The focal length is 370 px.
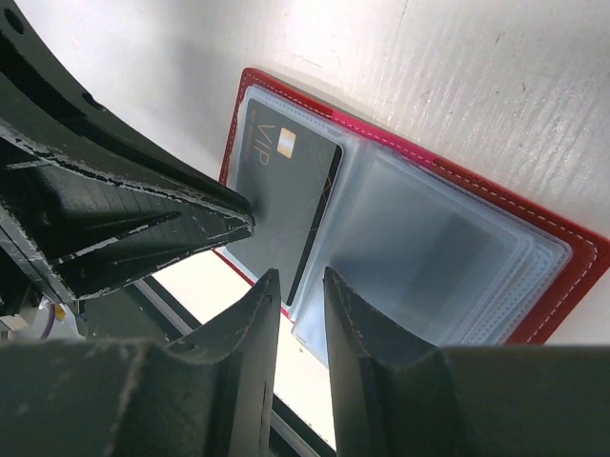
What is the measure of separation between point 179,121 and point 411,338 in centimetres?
19.2

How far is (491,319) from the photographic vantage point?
0.122 m

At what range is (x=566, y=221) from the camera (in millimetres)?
106

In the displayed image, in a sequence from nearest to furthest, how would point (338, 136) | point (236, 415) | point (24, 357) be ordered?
point (24, 357) → point (236, 415) → point (338, 136)

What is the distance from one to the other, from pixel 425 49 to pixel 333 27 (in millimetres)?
40

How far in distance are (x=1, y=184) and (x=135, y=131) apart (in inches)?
2.14

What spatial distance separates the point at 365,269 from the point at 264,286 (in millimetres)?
45

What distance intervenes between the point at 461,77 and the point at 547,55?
23 mm

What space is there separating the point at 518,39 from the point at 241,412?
0.121 metres

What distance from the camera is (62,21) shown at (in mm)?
298

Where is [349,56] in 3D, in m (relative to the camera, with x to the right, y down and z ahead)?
(0.017, -0.068, 0.141)

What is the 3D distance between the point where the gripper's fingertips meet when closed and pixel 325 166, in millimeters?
46

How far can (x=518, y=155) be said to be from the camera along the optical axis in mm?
112

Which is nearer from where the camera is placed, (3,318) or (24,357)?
(24,357)

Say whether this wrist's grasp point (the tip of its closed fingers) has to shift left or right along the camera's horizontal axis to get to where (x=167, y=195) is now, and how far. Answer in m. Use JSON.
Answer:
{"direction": "left", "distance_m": 0.052}

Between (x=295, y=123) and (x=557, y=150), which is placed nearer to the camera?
(x=557, y=150)

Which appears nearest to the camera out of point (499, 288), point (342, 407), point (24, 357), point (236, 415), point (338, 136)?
point (24, 357)

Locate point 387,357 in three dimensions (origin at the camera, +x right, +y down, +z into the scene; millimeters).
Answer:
(15, 22, 67)

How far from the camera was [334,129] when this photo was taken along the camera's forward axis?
0.479ft

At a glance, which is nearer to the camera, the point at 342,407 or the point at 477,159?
the point at 342,407

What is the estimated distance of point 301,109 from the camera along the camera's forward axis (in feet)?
0.510

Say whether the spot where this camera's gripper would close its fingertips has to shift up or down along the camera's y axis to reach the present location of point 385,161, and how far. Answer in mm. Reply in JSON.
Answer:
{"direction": "up", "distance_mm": 44}

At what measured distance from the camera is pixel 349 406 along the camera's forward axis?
0.266 feet

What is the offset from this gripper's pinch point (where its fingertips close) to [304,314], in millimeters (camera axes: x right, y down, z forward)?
(1, 22, 30)

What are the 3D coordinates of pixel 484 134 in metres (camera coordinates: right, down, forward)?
(0.056, -0.031, 0.116)

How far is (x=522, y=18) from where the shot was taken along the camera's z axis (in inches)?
4.12

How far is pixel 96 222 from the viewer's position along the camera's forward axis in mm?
145
